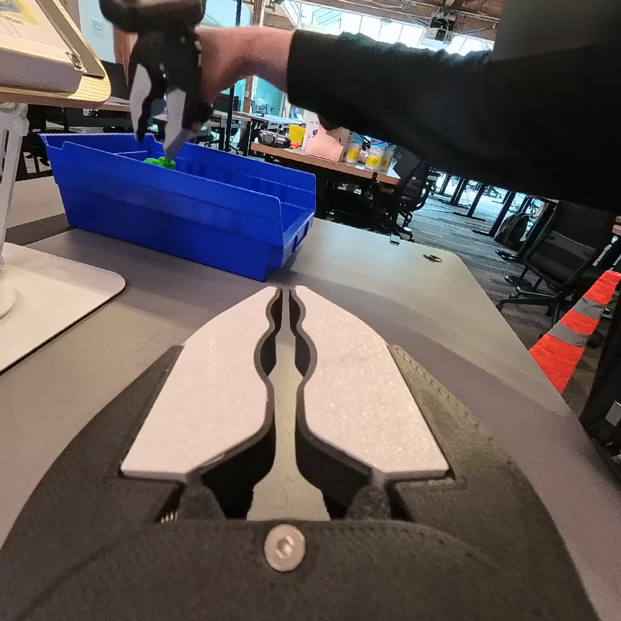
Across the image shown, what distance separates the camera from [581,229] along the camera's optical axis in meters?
2.213

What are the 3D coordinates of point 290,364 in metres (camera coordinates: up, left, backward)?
(-0.045, 0.018, -0.277)

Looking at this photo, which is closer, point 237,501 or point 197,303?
point 237,501

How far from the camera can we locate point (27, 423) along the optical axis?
176mm

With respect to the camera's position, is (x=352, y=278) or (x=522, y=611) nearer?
(x=522, y=611)

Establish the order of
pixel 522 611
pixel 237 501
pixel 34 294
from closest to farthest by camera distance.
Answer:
pixel 522 611
pixel 237 501
pixel 34 294

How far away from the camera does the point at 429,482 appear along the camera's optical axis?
0.207 ft

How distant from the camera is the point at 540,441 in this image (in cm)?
27.0

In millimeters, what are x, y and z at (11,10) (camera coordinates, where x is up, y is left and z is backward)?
(209, 209, -220)

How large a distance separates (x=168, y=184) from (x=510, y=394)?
0.395 meters

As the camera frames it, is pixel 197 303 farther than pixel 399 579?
Yes

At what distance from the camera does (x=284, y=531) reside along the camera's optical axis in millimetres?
50

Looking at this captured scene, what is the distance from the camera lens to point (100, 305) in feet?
0.915

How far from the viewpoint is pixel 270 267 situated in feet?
1.244

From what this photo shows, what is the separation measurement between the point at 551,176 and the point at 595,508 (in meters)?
0.293

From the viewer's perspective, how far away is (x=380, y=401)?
78mm

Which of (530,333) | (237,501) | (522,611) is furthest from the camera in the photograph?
(530,333)

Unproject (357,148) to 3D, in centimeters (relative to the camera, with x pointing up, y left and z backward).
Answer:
(83.6, -23.4, -175.3)

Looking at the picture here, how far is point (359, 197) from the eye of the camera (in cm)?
225.3

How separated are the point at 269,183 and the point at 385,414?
0.509 metres

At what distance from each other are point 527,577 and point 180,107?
0.508 meters

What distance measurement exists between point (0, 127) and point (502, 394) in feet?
1.515

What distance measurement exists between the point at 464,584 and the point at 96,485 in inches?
2.42
